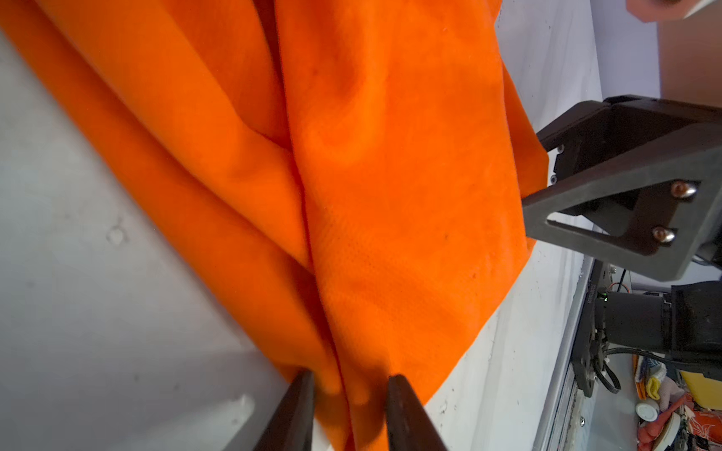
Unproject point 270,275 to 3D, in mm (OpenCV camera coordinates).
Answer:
(-26, 14, 81)

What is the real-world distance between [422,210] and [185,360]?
84mm

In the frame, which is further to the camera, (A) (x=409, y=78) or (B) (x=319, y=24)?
(A) (x=409, y=78)

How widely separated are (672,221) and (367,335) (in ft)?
0.487

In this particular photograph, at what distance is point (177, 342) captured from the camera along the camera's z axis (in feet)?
0.243

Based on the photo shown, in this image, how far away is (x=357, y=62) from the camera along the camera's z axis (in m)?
0.076

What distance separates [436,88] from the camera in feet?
0.342

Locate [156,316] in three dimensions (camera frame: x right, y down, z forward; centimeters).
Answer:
(-5.2, 2.2, 7.1)

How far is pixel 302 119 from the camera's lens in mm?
74

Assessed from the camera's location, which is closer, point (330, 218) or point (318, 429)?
point (330, 218)

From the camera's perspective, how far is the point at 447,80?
0.107 meters

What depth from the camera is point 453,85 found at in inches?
4.28

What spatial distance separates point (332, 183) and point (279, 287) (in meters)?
0.032

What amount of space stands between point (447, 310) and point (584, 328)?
1.128 feet

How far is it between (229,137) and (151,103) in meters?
0.016

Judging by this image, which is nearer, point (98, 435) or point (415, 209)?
point (98, 435)

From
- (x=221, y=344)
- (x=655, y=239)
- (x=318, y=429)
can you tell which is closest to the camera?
(x=221, y=344)

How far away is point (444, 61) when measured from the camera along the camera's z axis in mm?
106

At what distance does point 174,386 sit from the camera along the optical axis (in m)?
0.073

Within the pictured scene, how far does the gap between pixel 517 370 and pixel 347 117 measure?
233 millimetres

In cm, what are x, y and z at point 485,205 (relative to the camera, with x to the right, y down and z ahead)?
(5.3, -0.8, 12.1)

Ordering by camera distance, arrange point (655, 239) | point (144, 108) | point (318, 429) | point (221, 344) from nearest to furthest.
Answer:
point (144, 108), point (221, 344), point (318, 429), point (655, 239)

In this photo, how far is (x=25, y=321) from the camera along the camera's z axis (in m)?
0.056
